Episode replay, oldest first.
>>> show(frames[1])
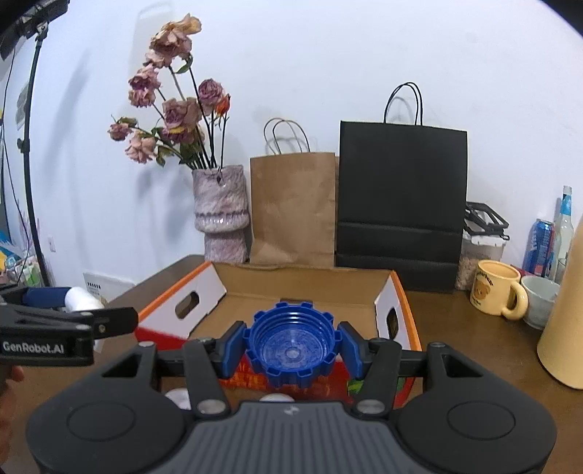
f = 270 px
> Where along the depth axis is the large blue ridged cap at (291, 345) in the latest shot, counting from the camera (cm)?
Roughly 13.7 centimeters from the viewpoint.
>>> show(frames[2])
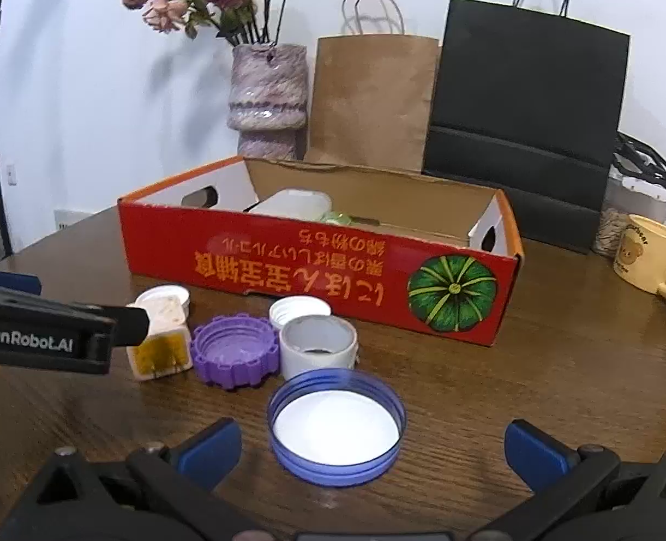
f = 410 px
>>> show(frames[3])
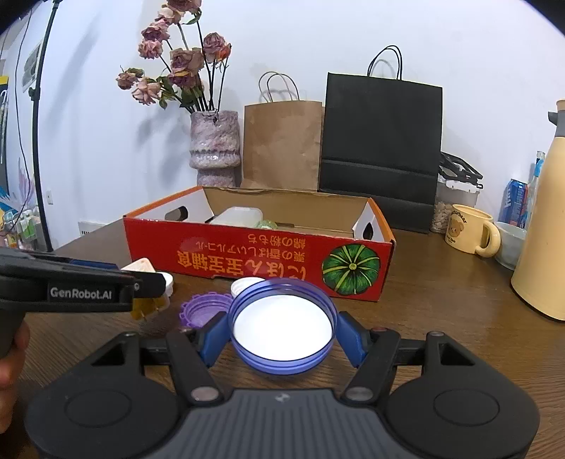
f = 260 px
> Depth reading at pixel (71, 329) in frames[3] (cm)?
Its depth is about 19.5 centimeters.
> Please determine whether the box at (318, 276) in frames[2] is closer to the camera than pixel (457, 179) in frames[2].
Yep
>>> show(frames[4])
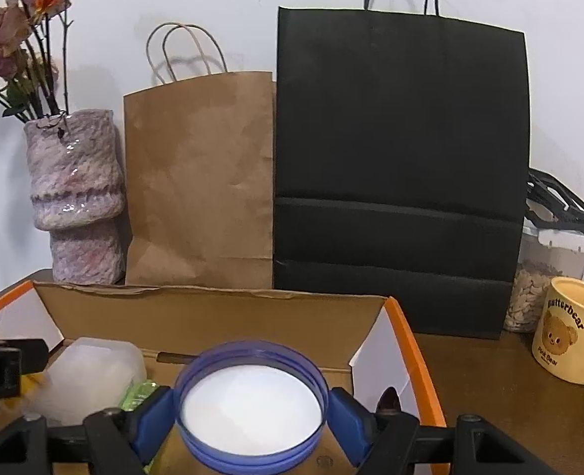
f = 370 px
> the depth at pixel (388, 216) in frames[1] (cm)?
Pixel (388, 216) in frames[1] sits about 49.3 centimeters away.
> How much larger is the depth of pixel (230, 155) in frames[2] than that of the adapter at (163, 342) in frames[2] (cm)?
Estimated 59.3 centimeters.
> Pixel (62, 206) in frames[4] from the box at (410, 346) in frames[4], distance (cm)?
It comes to 41.9 centimeters.
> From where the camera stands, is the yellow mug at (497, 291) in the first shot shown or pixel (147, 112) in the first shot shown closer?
The yellow mug at (497, 291) in the first shot shown is the nearer one.
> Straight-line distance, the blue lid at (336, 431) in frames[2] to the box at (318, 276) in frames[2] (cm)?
About 12.6 centimeters.
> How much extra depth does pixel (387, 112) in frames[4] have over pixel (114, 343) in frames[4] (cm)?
My estimate is 8.9 centimeters.
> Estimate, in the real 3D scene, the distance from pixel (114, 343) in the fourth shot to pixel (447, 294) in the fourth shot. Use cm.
Just about 31.4 centimeters.
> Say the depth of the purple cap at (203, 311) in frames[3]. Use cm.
I'd say 22.7 centimeters.
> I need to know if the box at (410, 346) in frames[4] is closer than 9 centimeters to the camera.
Nope
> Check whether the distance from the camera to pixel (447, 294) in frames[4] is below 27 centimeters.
Nope
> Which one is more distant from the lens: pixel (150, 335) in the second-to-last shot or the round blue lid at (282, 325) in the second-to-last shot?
Pixel (150, 335) in the second-to-last shot is more distant.
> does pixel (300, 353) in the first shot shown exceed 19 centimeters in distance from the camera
Nope
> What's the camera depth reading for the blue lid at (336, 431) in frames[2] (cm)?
Around 19.2 centimeters.
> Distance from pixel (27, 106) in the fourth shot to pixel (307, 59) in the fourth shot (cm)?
Somewhere around 36.3 centimeters.
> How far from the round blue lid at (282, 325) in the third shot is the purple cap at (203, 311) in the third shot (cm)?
approx 10.5 centimeters
